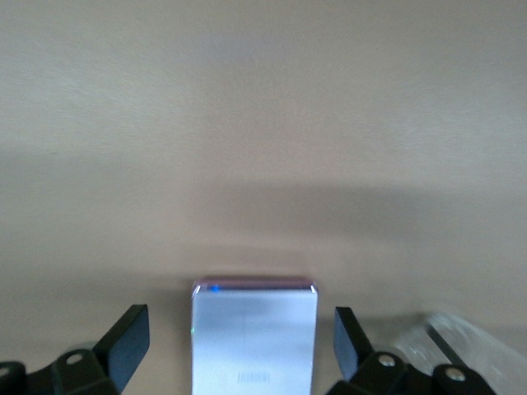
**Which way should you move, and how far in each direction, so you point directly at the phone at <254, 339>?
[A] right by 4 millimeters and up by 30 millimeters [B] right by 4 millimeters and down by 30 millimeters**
B

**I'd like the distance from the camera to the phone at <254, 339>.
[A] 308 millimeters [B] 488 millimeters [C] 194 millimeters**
C

